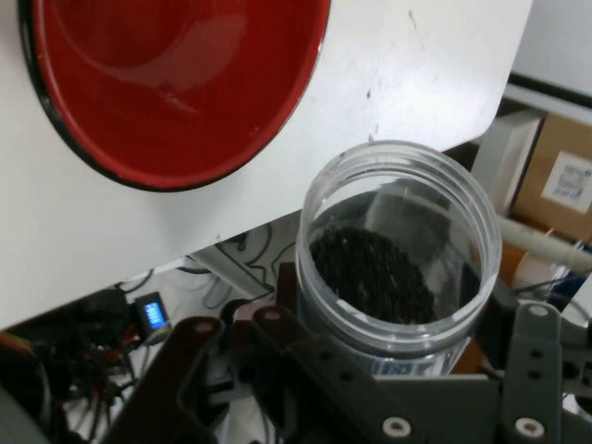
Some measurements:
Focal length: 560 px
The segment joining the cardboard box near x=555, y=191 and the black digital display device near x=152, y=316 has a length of 0.90 metres.
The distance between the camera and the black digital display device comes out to 0.74 metres.
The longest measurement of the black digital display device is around 0.06 metres.
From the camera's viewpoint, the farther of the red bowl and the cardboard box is the cardboard box.
